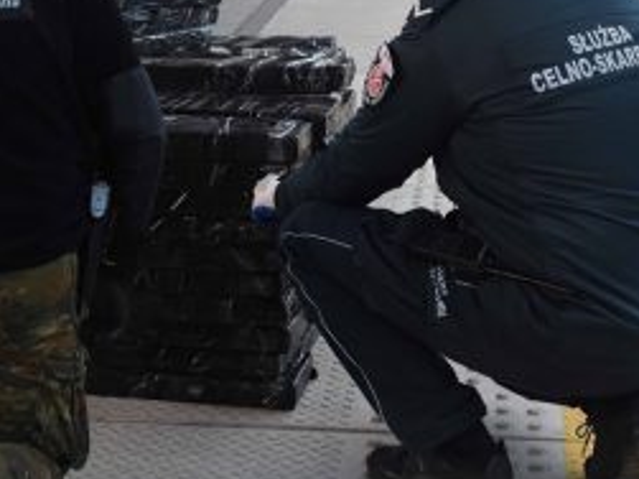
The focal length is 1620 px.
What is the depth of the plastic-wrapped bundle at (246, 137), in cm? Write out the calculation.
Edge pixels: (166, 137), (311, 145)
Real span ≈ 37.6 cm
Apparent span = √((311 − 166)² + (145 − 137)²) = 145 px
Distance = focal length × real span / apparent span = 1620 × 37.6 / 145 = 420.1 cm
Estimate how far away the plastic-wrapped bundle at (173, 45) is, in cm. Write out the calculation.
Edge pixels: (135, 47), (211, 40)
Real span ≈ 24.4 cm
Apparent span = √((211 − 135)² + (47 − 40)²) = 76 px
Distance = focal length × real span / apparent span = 1620 × 24.4 / 76 = 520.1 cm
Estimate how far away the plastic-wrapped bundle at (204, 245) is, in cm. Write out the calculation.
Edge pixels: (147, 243), (279, 250)
Real span ≈ 34.1 cm
Apparent span = √((279 − 147)² + (250 − 243)²) = 132 px
Distance = focal length × real span / apparent span = 1620 × 34.1 / 132 = 418.5 cm
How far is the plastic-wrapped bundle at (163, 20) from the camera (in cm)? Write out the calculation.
Edge pixels: (121, 17), (218, 17)
Real span ≈ 32.5 cm
Apparent span = 218 − 121 = 97 px
Distance = focal length × real span / apparent span = 1620 × 32.5 / 97 = 542.8 cm
